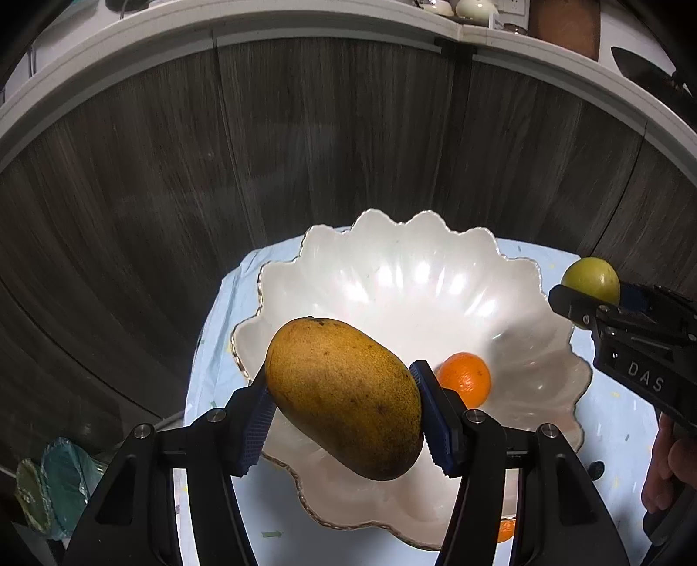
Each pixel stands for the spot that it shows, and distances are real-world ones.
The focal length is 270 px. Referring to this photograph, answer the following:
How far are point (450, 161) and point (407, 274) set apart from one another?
40.3cm

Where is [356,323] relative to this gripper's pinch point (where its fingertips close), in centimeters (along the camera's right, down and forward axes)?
(1.2, -1.0, 11.9)

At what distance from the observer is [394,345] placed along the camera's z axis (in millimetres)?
237

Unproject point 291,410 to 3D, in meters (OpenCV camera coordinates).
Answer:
(-0.019, 0.041, 0.089)

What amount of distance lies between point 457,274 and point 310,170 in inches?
10.29

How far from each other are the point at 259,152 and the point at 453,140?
0.41 meters

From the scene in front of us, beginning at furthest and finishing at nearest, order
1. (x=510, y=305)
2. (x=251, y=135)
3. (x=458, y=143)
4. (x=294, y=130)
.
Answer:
(x=458, y=143), (x=294, y=130), (x=251, y=135), (x=510, y=305)

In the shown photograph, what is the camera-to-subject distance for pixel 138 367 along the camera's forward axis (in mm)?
378

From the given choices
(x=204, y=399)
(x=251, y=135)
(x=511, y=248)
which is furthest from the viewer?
(x=511, y=248)

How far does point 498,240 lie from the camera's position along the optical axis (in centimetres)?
34.5

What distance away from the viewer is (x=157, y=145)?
0.694ft

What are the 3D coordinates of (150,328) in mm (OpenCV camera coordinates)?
(-321, 52, 356)

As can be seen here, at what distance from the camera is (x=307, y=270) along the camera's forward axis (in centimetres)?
23.2

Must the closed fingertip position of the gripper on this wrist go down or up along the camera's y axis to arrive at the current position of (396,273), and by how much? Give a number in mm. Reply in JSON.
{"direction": "up", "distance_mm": 58}

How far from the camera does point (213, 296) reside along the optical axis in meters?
0.41

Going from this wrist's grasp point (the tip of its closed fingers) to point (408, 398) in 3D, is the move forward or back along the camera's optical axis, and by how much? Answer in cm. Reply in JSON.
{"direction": "back", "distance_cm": 4.0}

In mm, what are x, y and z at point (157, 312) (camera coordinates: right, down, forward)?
(-298, 25, 350)

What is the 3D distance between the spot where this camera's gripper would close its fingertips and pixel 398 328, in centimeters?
13.0

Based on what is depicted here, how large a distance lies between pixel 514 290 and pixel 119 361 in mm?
598

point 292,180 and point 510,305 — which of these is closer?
point 510,305

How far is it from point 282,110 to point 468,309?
331 mm

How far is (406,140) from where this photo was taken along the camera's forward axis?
1.427 feet

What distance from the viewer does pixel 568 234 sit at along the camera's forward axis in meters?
0.35

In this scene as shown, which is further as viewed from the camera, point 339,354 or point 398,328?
point 398,328

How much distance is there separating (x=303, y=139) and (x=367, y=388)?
0.35 meters

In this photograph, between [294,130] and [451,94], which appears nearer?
[294,130]

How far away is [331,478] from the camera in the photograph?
0.461ft
